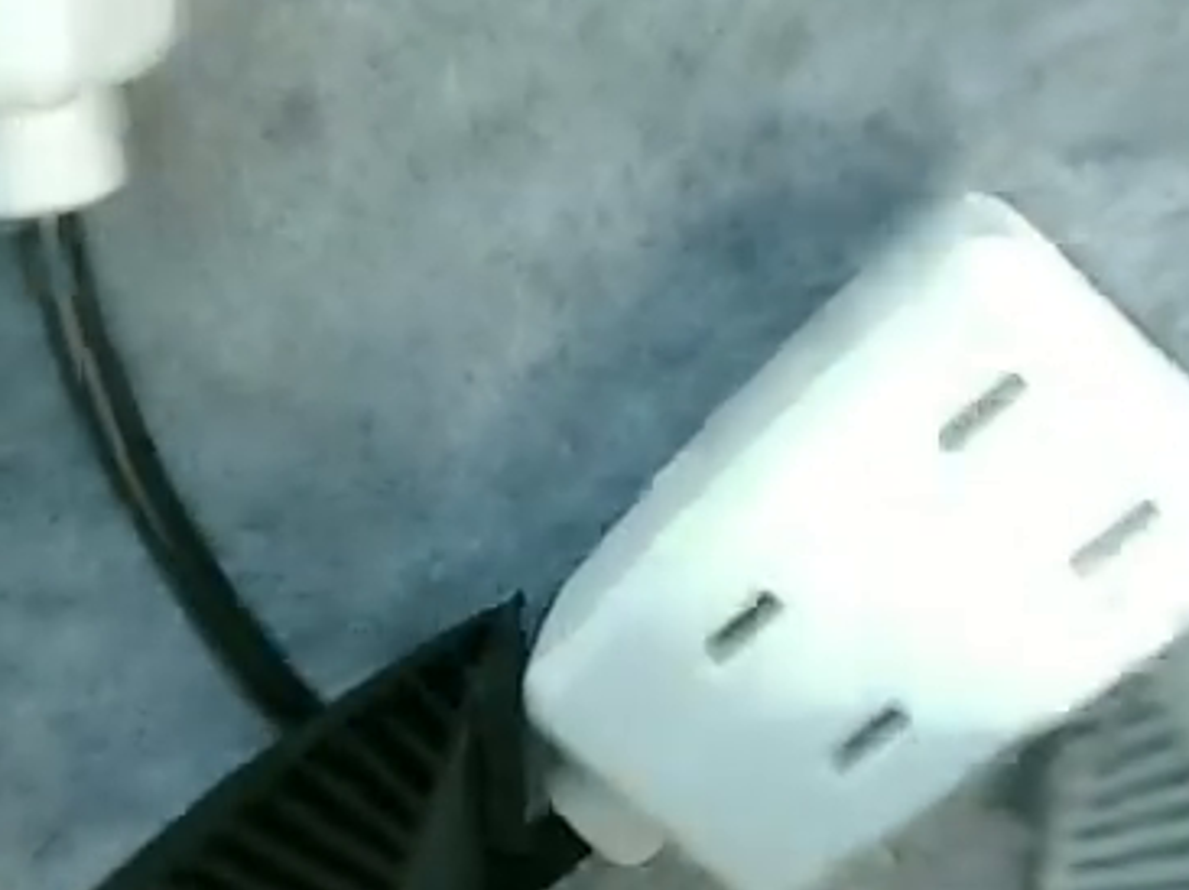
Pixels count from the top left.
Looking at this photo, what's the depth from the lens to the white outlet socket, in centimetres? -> Close to 9.6 centimetres.
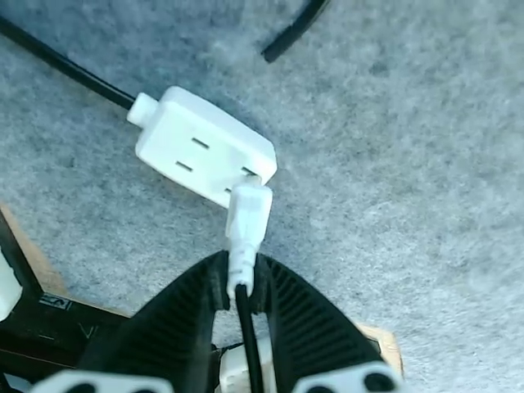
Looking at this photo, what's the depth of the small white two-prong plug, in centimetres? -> Close to 12.9 centimetres.
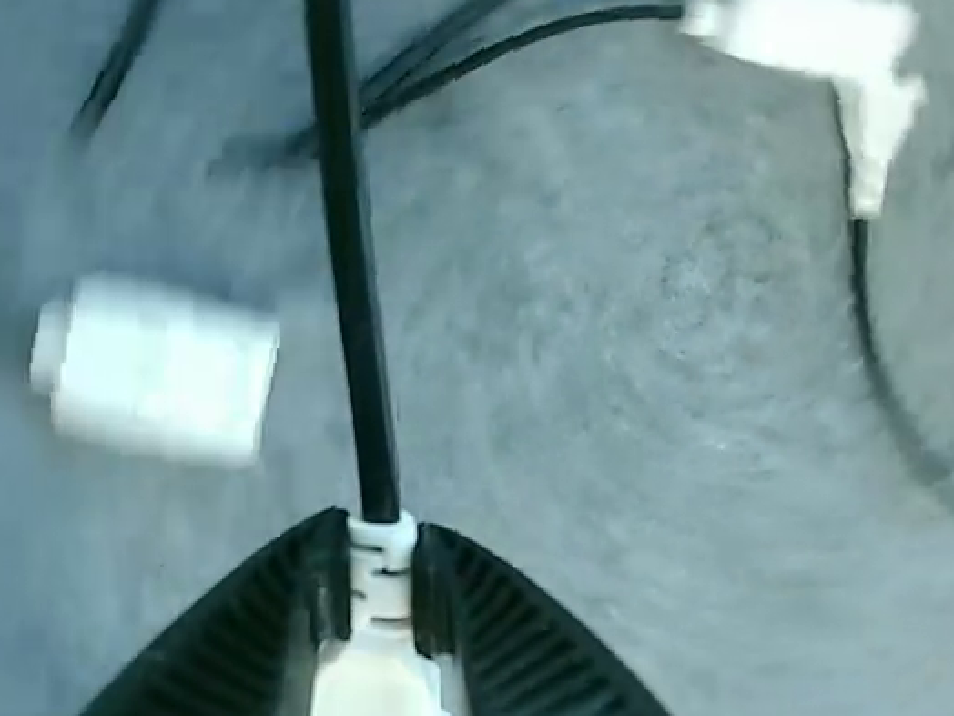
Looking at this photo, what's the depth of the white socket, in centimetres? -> Close to 22.9 centimetres.
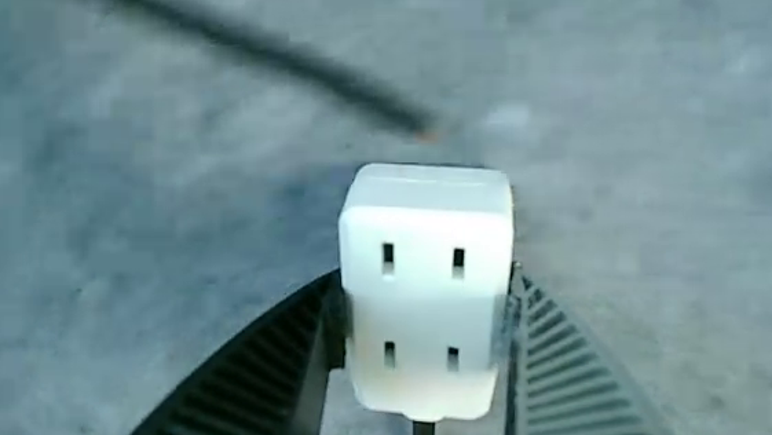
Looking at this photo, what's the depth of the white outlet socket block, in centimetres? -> Close to 12.9 centimetres.
